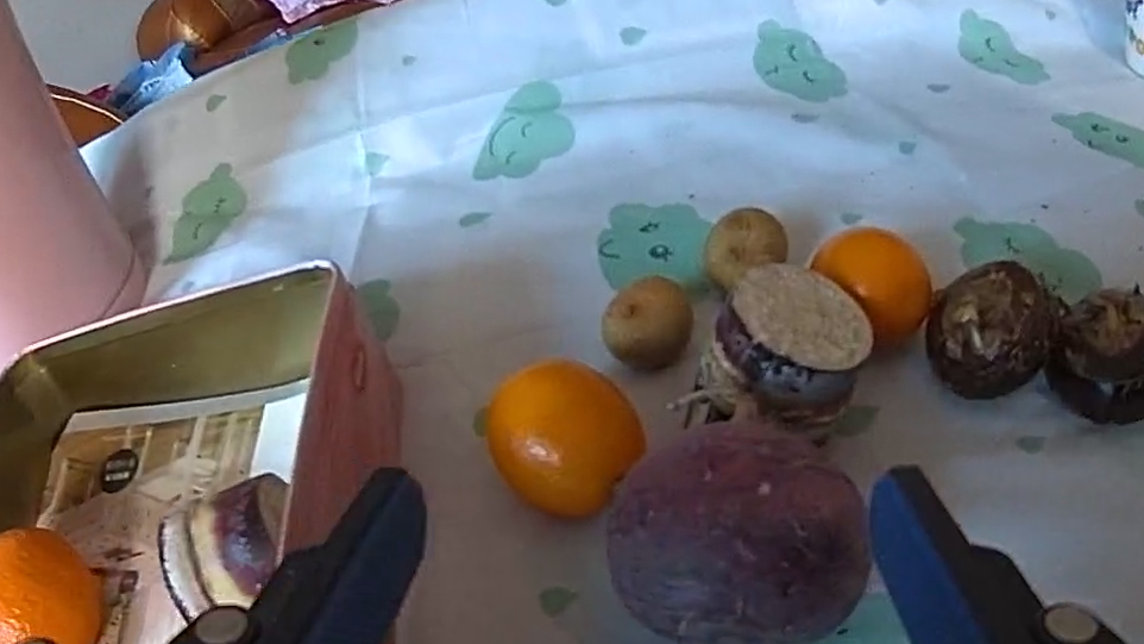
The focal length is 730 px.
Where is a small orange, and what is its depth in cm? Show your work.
Location: (561, 427)
Opposite edges: (517, 494), (603, 375)
Size in the image = sqrt((603 - 517)^2 + (494 - 375)^2) = 147 px
Physical size ≈ 3.5 cm
Depth = focal length * physical size / size in the image = 730 * 3.5 / 147 = 17.4 cm
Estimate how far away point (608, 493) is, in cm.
16.3
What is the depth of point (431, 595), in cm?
15.9
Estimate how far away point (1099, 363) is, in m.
0.16
